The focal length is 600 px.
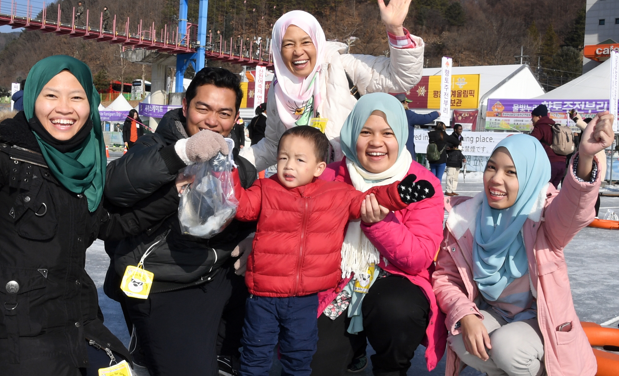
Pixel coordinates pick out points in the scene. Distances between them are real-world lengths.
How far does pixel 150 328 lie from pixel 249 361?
427 millimetres

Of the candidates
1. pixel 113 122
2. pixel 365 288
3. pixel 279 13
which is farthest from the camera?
pixel 279 13

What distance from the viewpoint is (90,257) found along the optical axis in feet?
14.3

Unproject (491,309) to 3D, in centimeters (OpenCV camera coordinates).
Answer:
(71, 48, 237)

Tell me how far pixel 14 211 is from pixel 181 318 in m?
0.76

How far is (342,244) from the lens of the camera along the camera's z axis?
232 centimetres

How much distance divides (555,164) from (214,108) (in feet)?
20.7

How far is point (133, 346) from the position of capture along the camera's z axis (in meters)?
2.49

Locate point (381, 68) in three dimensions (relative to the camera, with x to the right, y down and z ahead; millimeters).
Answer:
(345, -578, 2934)

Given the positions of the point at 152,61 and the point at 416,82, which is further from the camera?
the point at 152,61

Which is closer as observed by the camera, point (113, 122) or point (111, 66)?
point (113, 122)

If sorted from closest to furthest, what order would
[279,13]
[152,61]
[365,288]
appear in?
[365,288] → [152,61] → [279,13]

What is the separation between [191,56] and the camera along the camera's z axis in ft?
132

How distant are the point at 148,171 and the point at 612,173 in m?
17.8

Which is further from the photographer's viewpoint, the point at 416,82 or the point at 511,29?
the point at 511,29

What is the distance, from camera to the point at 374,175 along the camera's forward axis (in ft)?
7.76

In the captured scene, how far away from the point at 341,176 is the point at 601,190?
14.7 metres

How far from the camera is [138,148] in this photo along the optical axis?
7.07ft

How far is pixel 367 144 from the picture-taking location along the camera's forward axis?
234cm

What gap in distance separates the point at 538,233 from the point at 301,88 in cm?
125

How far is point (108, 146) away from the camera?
23845 millimetres

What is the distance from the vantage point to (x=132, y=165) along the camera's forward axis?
6.60ft

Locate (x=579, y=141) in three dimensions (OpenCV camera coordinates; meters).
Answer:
(0.86, -0.15, 1.97)
